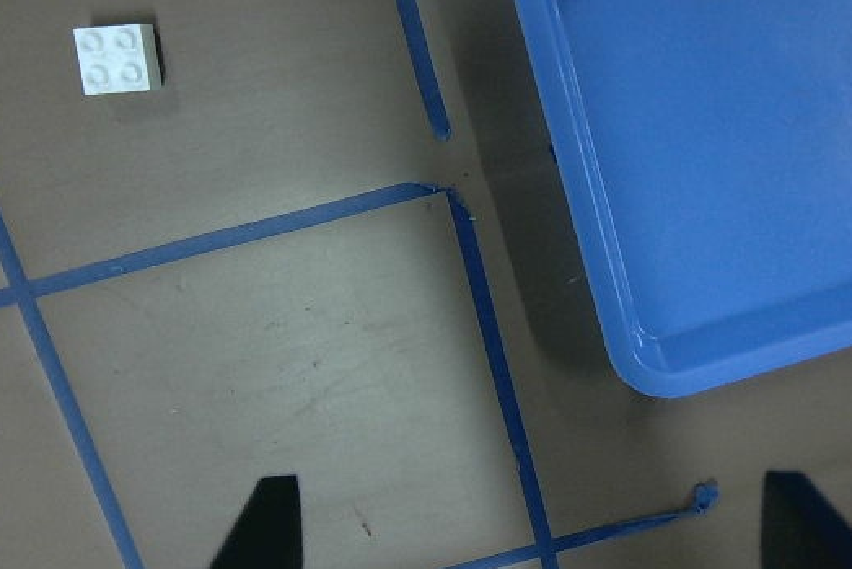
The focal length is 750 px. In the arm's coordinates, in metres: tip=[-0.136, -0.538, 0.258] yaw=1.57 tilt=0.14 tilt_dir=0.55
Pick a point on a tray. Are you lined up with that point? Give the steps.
Tray: pixel (766, 142)
Going straight down, the gripper lands at: (464, 209)
Offset right in the picture ≈ 0.170 m
Offset up in the picture ≈ 0.033 m
Picture right, in the arm's axes = (cos(yaw), sin(yaw)) = (cos(1.57), sin(1.57)) = (0.001, 1.000)
Picture up, in the arm's axes = (-sin(yaw), cos(yaw)) = (-1.000, 0.001)
Move = offset right * picture right + offset up * picture up = 0.170 * (0.001, 1.000) + 0.033 * (-1.000, 0.001) = (-0.033, 0.170) m
New position = tip + move = (-0.136, -0.538) + (-0.033, 0.170) = (-0.169, -0.368) m
Distance to move = sqrt((-0.033)^2 + 0.170^2) = 0.173 m
Lined up (within 0.02 m)? 0.173 >= 0.02, so no
